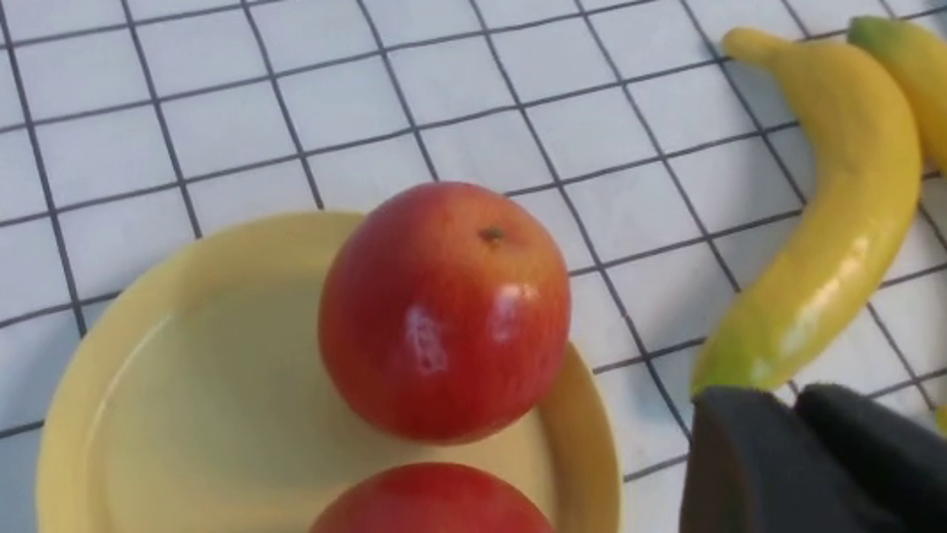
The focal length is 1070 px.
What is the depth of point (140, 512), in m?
0.346
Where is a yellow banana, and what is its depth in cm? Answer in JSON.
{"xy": [846, 100], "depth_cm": 40.3}
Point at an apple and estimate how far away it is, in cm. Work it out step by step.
Pixel: (445, 291)
Opposite edges: (445, 183), (445, 443)
Size in the image = 443 - 183 = 260 px
Actual size ≈ 7.5 cm
Depth = focal length × actual size / size in the image = 1070 × 7.5 / 260 = 30.9 cm
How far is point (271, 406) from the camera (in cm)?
36.4
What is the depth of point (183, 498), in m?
0.348
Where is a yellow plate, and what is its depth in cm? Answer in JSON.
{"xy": [200, 436], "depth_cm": 35.9}
